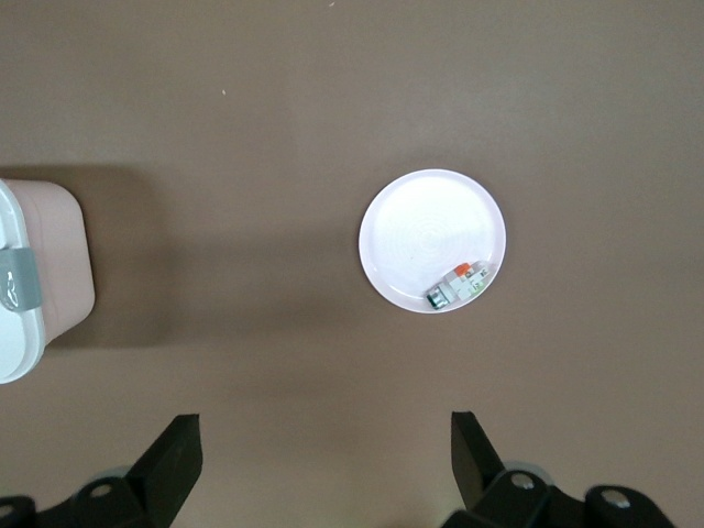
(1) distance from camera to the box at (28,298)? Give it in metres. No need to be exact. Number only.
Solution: 0.44
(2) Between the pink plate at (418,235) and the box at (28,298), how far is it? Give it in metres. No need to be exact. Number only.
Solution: 0.44
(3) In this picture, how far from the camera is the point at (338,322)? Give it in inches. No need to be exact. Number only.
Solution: 23
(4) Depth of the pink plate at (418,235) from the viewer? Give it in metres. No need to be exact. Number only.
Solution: 0.55
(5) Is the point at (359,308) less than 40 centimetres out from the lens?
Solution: No.
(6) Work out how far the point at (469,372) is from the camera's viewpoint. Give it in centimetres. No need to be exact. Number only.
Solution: 59
